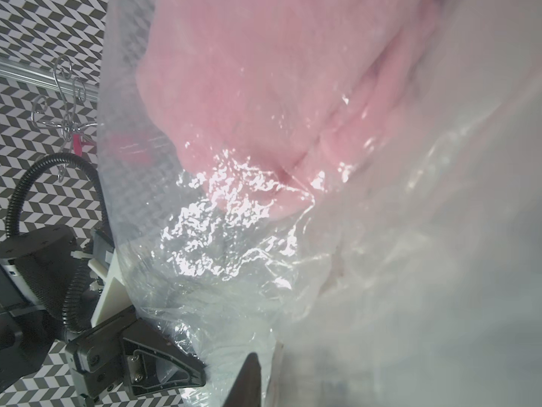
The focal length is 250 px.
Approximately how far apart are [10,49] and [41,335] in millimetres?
654

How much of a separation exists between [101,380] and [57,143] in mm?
679

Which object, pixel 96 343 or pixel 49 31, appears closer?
pixel 96 343

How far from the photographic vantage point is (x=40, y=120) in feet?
2.058

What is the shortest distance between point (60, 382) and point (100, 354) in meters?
0.586

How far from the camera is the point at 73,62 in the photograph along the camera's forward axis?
0.600m

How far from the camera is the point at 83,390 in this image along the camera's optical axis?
20.5cm

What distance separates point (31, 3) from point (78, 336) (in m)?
0.593

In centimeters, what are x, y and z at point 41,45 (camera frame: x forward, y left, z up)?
(54.5, 51.8, 33.2)

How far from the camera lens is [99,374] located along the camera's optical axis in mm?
207

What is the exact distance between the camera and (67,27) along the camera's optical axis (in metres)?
0.507

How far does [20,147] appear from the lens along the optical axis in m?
0.604

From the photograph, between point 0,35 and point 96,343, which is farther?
point 0,35

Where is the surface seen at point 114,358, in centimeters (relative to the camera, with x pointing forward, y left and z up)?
(21.3, 14.0, -12.8)

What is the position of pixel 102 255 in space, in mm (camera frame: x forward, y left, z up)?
(206, 144, -42)

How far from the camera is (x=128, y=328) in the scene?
0.708 feet

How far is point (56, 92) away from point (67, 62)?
0.104 metres

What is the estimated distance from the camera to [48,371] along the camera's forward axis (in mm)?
552

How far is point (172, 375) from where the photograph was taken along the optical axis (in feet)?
0.711

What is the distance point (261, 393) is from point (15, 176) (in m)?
0.832
